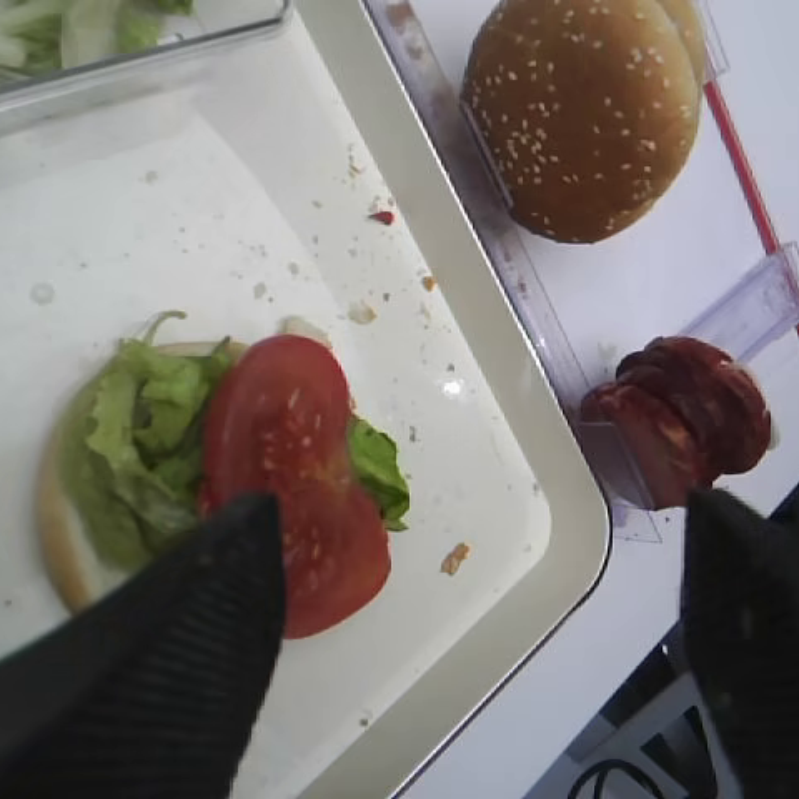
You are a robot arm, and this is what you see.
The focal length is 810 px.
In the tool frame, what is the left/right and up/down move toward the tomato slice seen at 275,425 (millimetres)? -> left 55 and down 25
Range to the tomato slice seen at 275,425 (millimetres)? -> 218
